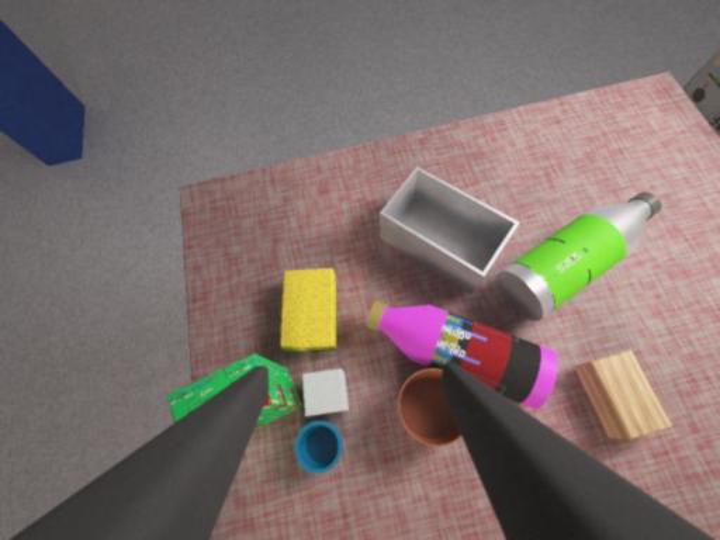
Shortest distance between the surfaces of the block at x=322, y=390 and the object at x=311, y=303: 2.5 centimeters
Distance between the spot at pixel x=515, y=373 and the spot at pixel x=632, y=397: 11.6 centimeters
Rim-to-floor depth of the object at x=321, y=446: 2.6 centimeters
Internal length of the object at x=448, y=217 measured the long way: 12.4 centimeters
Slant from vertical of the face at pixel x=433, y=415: 90 degrees
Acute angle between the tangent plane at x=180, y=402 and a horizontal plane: 0 degrees
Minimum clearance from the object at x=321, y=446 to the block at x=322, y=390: 0.6 centimeters
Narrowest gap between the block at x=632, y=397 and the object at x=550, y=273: 5.8 centimeters
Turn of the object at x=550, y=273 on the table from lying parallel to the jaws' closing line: 33 degrees
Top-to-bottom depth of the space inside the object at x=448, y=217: 5.9 centimeters
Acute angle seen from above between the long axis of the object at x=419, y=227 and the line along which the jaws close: 37 degrees
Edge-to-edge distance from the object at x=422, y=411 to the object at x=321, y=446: 6.0 centimeters
